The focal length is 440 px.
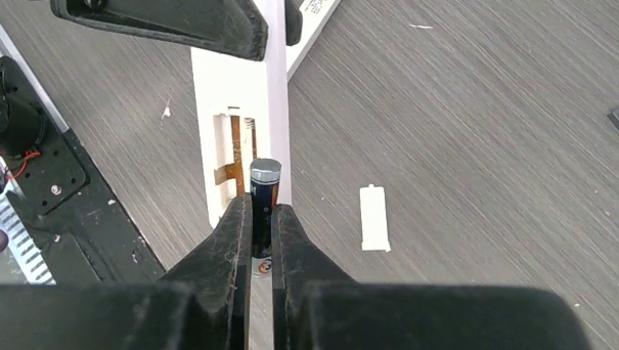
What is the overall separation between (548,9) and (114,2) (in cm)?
46.5

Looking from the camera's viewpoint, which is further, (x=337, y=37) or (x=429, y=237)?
(x=337, y=37)

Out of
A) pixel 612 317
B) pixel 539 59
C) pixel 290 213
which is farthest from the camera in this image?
pixel 539 59

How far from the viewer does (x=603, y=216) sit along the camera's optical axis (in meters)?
0.439

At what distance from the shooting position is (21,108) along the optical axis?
437 mm

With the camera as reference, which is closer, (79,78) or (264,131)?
(264,131)

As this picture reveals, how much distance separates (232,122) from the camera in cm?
18.5

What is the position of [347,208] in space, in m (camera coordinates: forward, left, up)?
(0.452, -0.037, -0.033)

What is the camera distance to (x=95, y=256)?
0.454 metres

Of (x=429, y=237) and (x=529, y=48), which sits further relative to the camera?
(x=529, y=48)

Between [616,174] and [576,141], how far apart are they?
4.6cm

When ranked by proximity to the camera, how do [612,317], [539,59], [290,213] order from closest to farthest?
[290,213]
[612,317]
[539,59]

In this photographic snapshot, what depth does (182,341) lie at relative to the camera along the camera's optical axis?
0.126ft

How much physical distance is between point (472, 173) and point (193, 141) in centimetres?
28.9

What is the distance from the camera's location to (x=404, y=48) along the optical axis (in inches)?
18.89

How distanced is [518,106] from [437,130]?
3.31 inches

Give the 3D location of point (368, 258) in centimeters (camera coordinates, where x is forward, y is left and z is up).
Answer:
(44.2, -5.7, -8.1)

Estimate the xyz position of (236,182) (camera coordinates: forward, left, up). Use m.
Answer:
(0.199, 0.033, -0.003)

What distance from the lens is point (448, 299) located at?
3.5 centimetres

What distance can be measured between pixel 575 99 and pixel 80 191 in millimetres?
525

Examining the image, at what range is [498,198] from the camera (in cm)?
44.7

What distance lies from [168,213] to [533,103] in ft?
1.285

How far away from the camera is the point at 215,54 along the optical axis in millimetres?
171
